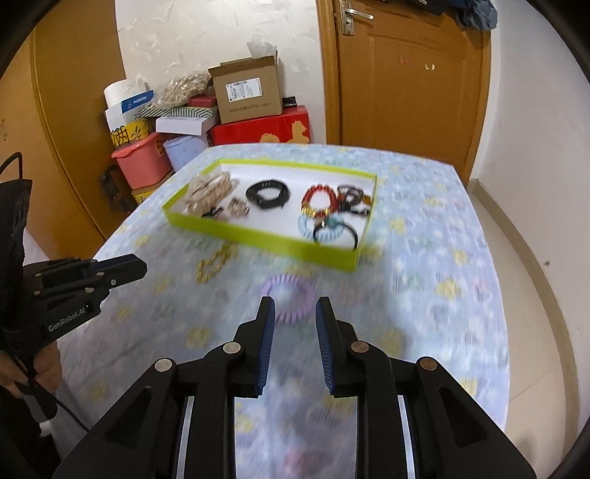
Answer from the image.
Input: Okay, the spot at (282, 156) versus the spot at (461, 206): which one's closer to the camera?
Output: The spot at (461, 206) is the nearer one.
Input: Okay, the spot at (289, 226) versus the spot at (232, 112): which one's closer to the camera?
Output: The spot at (289, 226) is the nearer one.
Input: Okay, the spot at (120, 328) versus the spot at (149, 135): which one's closer to the camera?
Output: The spot at (120, 328) is the nearer one.
Input: please estimate depth for the spot at (388, 270)
Output: Approximately 21.9 centimeters.
Input: Say how far the spot at (232, 112) is from the spot at (461, 206).
Output: Just about 82.1 centimeters.
